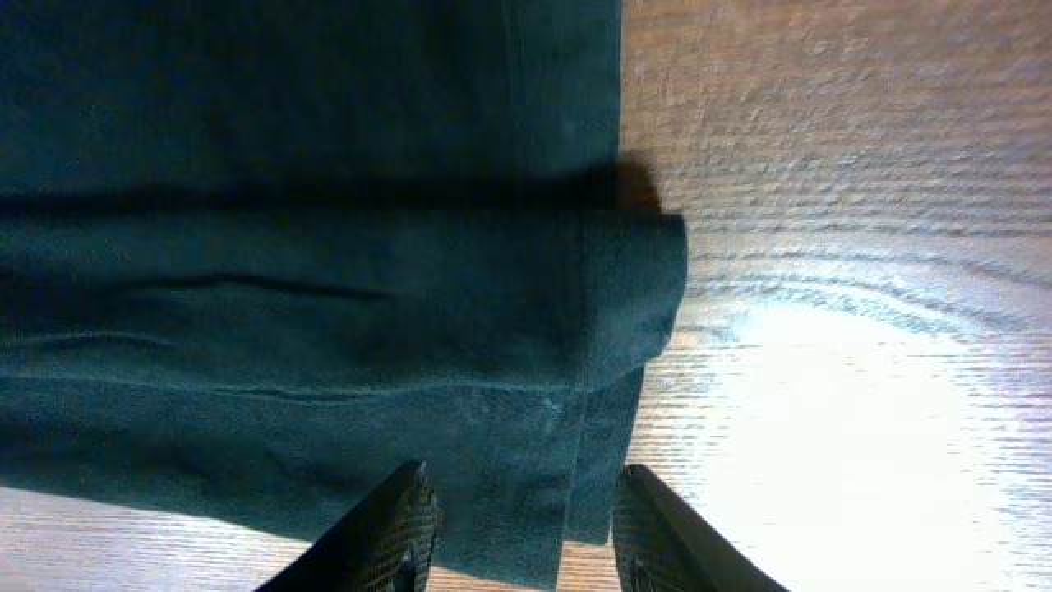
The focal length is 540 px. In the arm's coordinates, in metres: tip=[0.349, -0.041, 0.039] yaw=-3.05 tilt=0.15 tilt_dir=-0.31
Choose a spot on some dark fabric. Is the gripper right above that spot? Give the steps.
Dark fabric: pixel (253, 328)
Where the gripper would land: (542, 381)
Offset right in the image: about -0.079 m
Offset up in the image: about 0.007 m
Image right, in the arm's axes = (cos(yaw), sin(yaw)) = (cos(-3.05), sin(-3.05)) = (-0.996, -0.091)
Image up, in the arm's axes = (-sin(yaw), cos(yaw)) = (0.091, -0.996)
Move = offset right * image right + offset up * image up = -0.079 * (-0.996, -0.091) + 0.007 * (0.091, -0.996) = (0.079, 0.000) m
Target = tip + move = (0.349, -0.041) + (0.079, 0.000) = (0.428, -0.041) m
Distance to move = sqrt(0.079^2 + 0.000^2) = 0.079 m
Lined up (within 0.02 m)? 0.079 >= 0.02, so no
